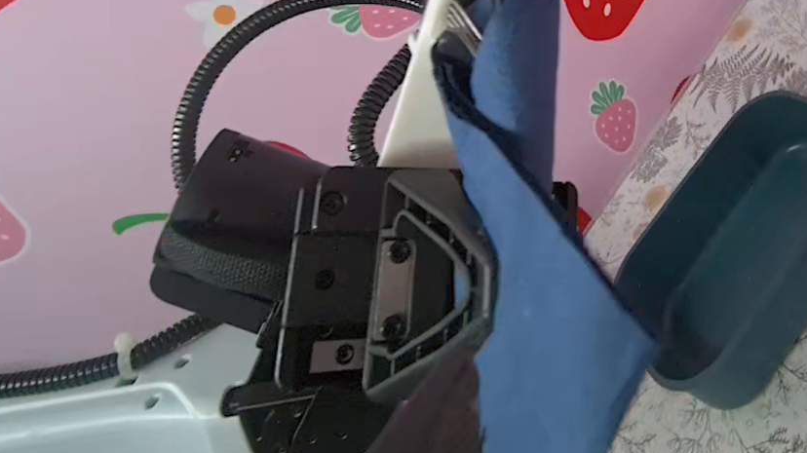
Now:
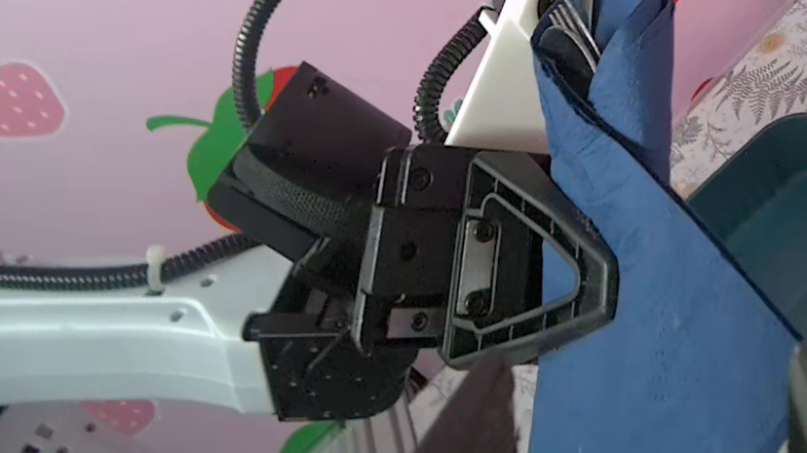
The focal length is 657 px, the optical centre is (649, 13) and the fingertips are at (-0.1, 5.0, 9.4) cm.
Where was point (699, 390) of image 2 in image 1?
[541, 377]
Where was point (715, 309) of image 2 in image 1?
[557, 292]
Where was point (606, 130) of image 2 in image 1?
[478, 122]
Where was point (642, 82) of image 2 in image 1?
[515, 68]
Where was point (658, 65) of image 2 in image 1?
[537, 50]
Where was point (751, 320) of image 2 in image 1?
[586, 299]
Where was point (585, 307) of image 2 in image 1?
[474, 314]
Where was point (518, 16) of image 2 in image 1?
[429, 31]
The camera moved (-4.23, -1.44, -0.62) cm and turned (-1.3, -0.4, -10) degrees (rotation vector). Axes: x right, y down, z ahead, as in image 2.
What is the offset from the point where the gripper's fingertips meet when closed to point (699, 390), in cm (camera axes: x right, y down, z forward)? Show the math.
Same point in image 1: (541, 377)
Lens distortion: small
Without the rotation = (541, 377) rotated by (1.3, 0.4, 10) degrees = (487, 334)
Parallax in x = 487 - 699 = -212 px
Pixels from centre = 487 - 649 = -162 px
Depth = (focal length × move right - pixels from centre × move ahead) / parallax = (657 × (-4.23) - (-162) × (-0.62)) / (-212) = (-2779.11 - 100.44) / (-212) = -2879.55 / (-212) = 13.6 cm
Right of the camera ≈ 1.0 cm
Down from the camera ≈ 7.3 cm
Offset = (right, down, depth) - fingertips = (1.0, 7.3, 13.6) - (-0.1, 5.0, 9.4) = (1.1, 2.3, 4.2) cm
Would closing now pinch that exact spot? no
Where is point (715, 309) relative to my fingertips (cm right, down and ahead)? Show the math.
Same point in image 1: (557, 292)
Lens distortion: small
Without the rotation = (557, 292) rotated by (1.3, 0.4, 10) degrees = (517, 255)
Parallax in x = 517 - 715 = -198 px
Pixels from centre = 517 - 649 = -132 px
Depth = (focal length × move right - pixels from centre × move ahead) / parallax = (657 × (-4.23) - (-132) × (-0.62)) / (-198) = (-2779.11 - 81.84) / (-198) = -2860.95 / (-198) = 14.4 cm
Right of the camera ≈ 1.4 cm
Down from the camera ≈ 6.1 cm
Offset = (right, down, depth) - fingertips = (1.4, 6.1, 14.4) - (-0.1, 5.0, 9.4) = (1.5, 1.1, 5.0) cm
Would closing now pinch that exact spot? no
